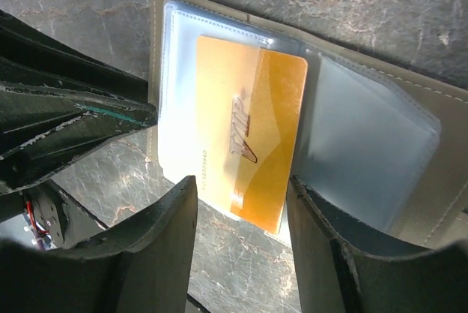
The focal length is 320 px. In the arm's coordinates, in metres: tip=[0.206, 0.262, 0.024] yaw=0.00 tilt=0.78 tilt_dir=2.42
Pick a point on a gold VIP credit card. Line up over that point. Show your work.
Gold VIP credit card: pixel (250, 76)
Going straight down, the gripper lands at: (250, 175)
Gap right in the image ≈ 0.000 m
Gap up in the image ≈ 0.047 m
Image right, in the arm's axes = (cos(yaw), sin(yaw)) = (cos(0.00), sin(0.00)) = (1.000, 0.000)
Image up, in the arm's axes = (-sin(yaw), cos(yaw)) = (0.000, 1.000)
Move = gap right × image right + gap up × image up = 0.000 × (1.000, 0.000) + 0.047 × (0.000, 1.000) = (0.000, 0.047) m
Goal = tip + move = (0.206, 0.262) + (0.000, 0.047) = (0.206, 0.309) m
Distance to move = √(0.000² + 0.047²) = 0.047 m
Already lined up (within 0.02 m)? 0.047 ≥ 0.02, so no
